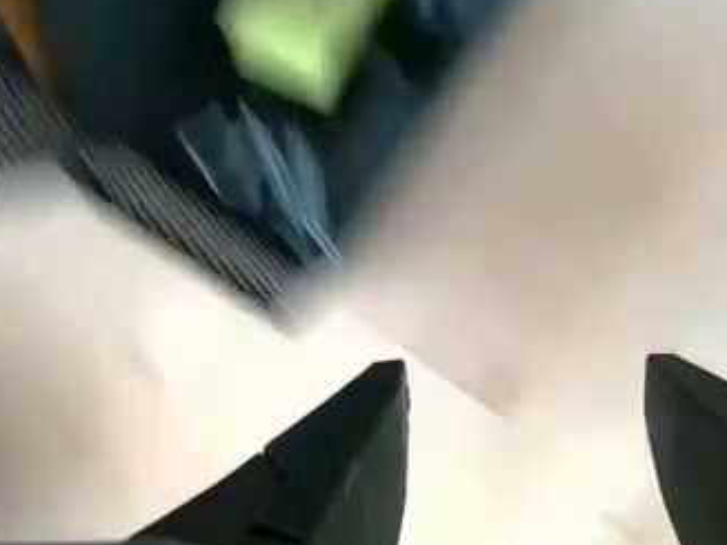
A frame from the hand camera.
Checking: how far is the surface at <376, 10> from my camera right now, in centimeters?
14.4 centimeters or so.

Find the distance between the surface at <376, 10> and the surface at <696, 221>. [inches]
Just about 3.4 inches.

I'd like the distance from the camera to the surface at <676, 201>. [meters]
The surface at <676, 201> sits about 0.160 meters away.

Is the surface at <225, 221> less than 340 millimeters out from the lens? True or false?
true

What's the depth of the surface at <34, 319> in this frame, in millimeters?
It's roughly 205 millimeters from the lens.

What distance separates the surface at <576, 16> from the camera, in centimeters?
Approximately 15.4 centimeters.

